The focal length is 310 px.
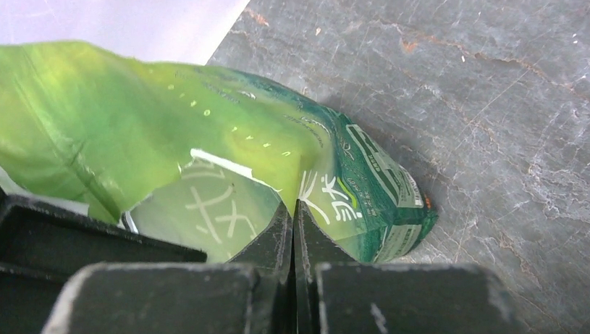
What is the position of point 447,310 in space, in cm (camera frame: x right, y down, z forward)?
(1.5, 1.5, 3.1)

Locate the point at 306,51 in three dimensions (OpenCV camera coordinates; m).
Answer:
(0.016, -0.155, 0.417)

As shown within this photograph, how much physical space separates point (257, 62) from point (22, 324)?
0.421 meters

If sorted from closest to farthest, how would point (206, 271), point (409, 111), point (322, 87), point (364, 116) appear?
point (206, 271) < point (409, 111) < point (364, 116) < point (322, 87)

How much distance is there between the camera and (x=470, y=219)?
0.939 ft

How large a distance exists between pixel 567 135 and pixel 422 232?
142mm

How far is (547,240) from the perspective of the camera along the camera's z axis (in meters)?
0.252

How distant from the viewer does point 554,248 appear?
249mm

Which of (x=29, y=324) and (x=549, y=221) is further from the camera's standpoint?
(x=549, y=221)

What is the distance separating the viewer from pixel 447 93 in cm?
30.8

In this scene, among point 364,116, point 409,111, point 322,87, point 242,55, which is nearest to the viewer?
point 409,111

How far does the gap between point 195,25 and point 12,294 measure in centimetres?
53.8

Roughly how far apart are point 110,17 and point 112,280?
0.581 m

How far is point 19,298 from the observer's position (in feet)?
0.357

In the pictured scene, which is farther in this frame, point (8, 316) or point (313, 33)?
point (313, 33)

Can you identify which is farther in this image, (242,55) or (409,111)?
(242,55)

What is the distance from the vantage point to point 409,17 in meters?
0.337

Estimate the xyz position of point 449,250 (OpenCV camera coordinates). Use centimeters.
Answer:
(14.8, 8.0, 29.5)

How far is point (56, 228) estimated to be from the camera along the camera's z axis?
0.395ft

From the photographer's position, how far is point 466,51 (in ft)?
0.985

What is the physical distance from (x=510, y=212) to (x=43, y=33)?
637 mm

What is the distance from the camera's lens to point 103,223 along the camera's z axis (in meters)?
0.128

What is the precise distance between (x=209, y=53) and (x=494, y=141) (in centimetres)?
45.6
